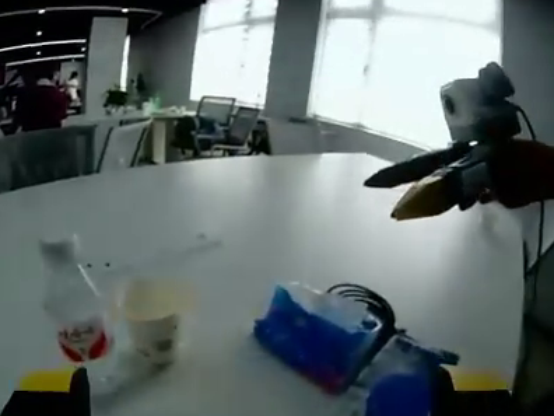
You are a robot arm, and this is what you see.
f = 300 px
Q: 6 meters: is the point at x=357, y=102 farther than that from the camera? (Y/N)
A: N
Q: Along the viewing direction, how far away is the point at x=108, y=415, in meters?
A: 0.207 meters
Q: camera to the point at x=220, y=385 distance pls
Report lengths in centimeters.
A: 27.4 centimeters
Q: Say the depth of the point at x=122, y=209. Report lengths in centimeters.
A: 65.6 centimeters
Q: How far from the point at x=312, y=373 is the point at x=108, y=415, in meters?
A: 0.231 meters
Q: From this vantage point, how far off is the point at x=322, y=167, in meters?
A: 1.304 meters
